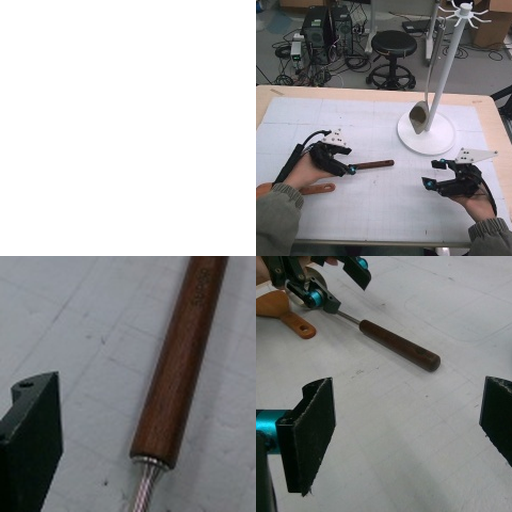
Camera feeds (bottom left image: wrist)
### distance camera the point at (50,388)
Report lengths in m. A rough figure will do.
0.10

### Now find how far the point at (164,398) is from the handle at (185,338). Report lengths in m. A rough figure will do.
0.03

### Depth estimate for the handle at (185,338), please. Report lengths in m. A rough figure will do.
0.15

### The point at (151,342) is how far from the camera? Report lengths in m. A rough figure will do.
0.17

### For this image, is the camera closer to the point at (127,470) or not, when compared with the point at (141,338)?
Yep

### Distance of the point at (164,398) from camera < 0.2 m?
Yep

### What depth would a depth sensor at the camera report for the point at (164,424)? Report lengths in m. A rough figure will do.
0.14

### Please determine how far apart the point at (164,424) and the point at (151,342) are. Report lengths in m. A rough figure will do.
0.05

